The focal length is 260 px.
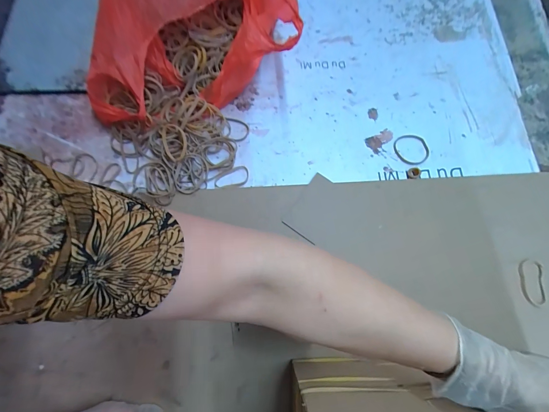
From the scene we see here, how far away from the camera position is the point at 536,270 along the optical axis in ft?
1.370

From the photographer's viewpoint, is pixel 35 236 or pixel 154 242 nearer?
pixel 35 236

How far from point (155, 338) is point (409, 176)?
0.484 meters

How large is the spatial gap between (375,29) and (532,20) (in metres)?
0.335

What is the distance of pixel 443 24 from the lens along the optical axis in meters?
0.567

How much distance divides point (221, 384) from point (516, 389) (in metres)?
0.333

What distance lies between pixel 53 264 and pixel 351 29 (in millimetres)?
639

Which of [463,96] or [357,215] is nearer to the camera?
[357,215]

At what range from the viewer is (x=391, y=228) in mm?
440

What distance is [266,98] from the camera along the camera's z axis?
499 millimetres

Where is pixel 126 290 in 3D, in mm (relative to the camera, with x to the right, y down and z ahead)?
(-83, 47, 149)

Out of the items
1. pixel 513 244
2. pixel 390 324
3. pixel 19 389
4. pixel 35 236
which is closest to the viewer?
pixel 35 236

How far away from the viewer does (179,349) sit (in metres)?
0.379

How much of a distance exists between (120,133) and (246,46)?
258 mm

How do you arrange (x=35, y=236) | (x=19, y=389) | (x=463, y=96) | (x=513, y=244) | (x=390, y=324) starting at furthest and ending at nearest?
1. (x=463, y=96)
2. (x=513, y=244)
3. (x=19, y=389)
4. (x=390, y=324)
5. (x=35, y=236)

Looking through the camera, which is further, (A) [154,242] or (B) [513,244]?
(B) [513,244]

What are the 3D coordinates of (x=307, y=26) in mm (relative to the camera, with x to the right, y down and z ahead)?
(69, -377, 556)

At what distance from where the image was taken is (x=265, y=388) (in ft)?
1.237

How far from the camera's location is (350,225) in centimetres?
45.0

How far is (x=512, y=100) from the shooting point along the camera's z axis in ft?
1.663

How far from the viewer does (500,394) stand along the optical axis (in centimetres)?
21.1

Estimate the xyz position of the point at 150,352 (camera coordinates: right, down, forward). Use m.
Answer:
(-0.179, 0.211, 0.382)

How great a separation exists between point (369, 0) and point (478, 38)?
24.1cm
